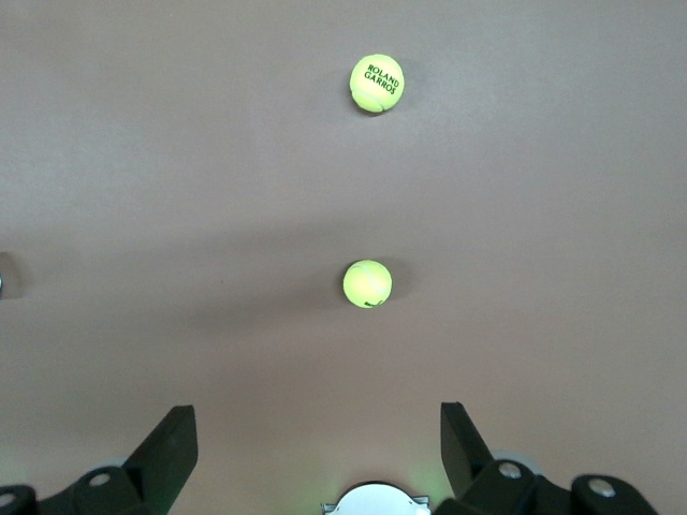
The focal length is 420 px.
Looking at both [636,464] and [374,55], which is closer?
[374,55]

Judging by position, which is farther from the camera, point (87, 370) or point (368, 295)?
point (87, 370)

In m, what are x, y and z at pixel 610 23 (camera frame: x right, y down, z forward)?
(0.338, -0.302, 0.526)

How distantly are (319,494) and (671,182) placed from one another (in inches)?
28.84

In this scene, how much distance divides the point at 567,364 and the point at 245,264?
52.0cm

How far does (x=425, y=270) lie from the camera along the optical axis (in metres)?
0.615

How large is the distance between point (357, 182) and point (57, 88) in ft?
1.434

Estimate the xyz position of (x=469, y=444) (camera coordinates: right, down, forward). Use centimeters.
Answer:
(3.5, 5.3, 11.8)

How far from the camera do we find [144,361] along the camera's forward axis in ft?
2.194

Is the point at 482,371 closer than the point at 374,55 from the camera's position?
No

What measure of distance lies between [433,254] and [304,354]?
0.253m

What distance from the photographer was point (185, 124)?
577 mm

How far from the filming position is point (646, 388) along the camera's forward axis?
2.128 feet

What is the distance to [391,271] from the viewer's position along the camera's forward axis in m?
0.618

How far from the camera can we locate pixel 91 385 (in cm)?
68.4

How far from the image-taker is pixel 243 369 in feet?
2.183

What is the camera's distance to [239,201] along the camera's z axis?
60.0 cm

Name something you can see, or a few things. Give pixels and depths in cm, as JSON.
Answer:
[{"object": "plain ball", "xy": [366, 283], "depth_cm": 56.2}]
